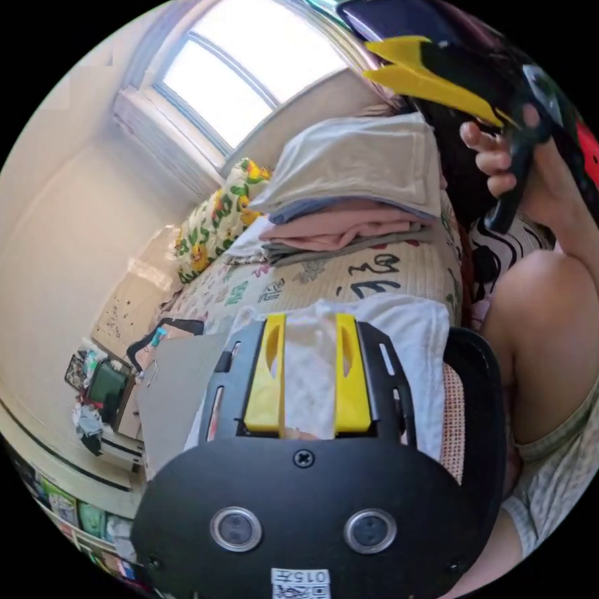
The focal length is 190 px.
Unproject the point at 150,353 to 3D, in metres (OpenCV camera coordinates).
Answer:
(-1.266, 0.433, 1.278)

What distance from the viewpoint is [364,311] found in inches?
9.76

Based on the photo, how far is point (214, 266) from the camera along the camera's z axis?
1.292m

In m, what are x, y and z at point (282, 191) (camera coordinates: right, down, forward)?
(-0.039, -0.244, 0.392)

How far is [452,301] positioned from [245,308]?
1.408 ft

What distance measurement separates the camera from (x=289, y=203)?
39.4 centimetres

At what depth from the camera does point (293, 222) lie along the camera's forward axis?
1.451 feet

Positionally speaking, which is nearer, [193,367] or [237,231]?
[193,367]

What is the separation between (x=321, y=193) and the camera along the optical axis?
341mm

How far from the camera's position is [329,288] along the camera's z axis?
36.1 centimetres

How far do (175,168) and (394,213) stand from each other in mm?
2586

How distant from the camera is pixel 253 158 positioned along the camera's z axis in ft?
5.049

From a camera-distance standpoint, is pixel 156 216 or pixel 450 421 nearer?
pixel 450 421

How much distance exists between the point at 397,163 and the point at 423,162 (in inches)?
2.20

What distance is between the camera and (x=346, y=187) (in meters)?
0.308

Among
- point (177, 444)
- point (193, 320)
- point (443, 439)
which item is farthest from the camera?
point (193, 320)

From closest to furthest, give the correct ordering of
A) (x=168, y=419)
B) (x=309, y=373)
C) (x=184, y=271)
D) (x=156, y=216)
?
1. (x=309, y=373)
2. (x=168, y=419)
3. (x=184, y=271)
4. (x=156, y=216)

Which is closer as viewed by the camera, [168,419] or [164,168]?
[168,419]

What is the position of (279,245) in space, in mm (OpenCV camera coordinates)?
(-55, -148, 510)

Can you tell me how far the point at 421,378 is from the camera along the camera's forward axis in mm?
153

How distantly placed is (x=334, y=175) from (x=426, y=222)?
0.201 metres

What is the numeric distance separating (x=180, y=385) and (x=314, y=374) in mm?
531

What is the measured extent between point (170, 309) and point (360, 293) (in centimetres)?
193.0
